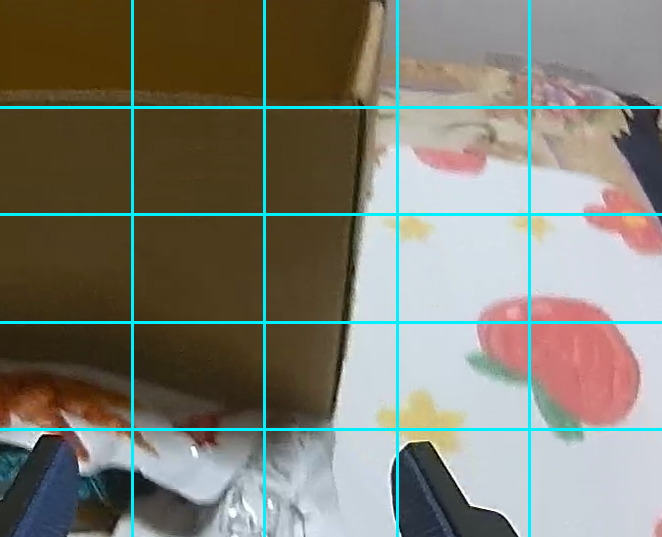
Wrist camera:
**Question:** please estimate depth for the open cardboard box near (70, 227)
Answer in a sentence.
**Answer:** The open cardboard box near (70, 227) sits about 172 mm away.

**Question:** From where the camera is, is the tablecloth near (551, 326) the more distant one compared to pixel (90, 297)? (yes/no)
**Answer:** yes

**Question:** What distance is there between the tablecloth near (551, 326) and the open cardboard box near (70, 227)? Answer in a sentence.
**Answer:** It comes to 204 mm.

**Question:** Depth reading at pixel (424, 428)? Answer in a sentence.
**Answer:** I'd say 220 mm.

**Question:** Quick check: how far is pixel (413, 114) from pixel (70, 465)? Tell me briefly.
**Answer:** Roughly 1082 mm.

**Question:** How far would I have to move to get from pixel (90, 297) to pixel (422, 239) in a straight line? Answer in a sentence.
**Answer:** It's about 173 mm.

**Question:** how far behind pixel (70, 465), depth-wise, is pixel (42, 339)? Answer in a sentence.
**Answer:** That's about 105 mm.

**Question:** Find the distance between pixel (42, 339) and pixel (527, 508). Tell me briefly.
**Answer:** approx 186 mm

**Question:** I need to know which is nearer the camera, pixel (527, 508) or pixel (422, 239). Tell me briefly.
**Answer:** Looks like pixel (527, 508).

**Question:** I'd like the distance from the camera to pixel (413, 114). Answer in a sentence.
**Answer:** It's about 1118 mm away.

